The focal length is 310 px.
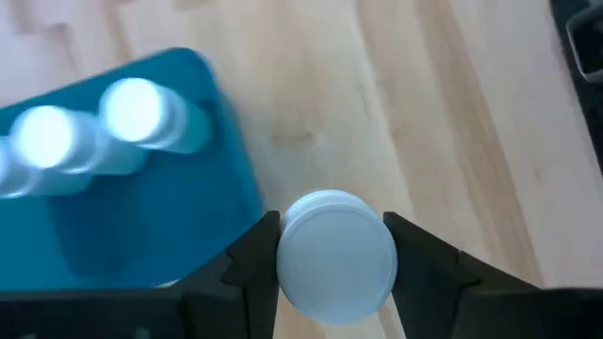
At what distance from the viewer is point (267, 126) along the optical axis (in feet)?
0.78

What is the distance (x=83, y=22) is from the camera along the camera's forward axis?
24.3 cm

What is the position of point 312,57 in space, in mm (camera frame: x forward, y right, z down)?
(237, 6, -89)

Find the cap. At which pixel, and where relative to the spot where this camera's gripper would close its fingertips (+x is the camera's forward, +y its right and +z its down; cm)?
(336, 256), offset (-2.4, -0.1, 0.4)

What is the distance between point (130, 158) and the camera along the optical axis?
21.8 centimetres

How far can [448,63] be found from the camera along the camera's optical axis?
9.16 inches

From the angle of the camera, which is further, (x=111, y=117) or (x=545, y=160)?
(x=545, y=160)

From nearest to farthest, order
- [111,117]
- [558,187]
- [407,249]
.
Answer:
[407,249] < [111,117] < [558,187]

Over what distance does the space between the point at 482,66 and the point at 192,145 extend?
0.23 meters

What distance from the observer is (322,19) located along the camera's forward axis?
0.24m

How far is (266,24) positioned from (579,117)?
0.821 ft

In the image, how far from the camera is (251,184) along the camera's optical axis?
0.24 m

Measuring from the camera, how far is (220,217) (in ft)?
0.78

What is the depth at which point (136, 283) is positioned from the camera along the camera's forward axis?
23.6cm

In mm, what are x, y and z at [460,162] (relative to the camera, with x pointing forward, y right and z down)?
(232, 119, -8)

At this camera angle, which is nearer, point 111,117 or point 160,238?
point 111,117

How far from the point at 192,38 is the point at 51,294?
0.24 m

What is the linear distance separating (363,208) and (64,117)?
0.573ft
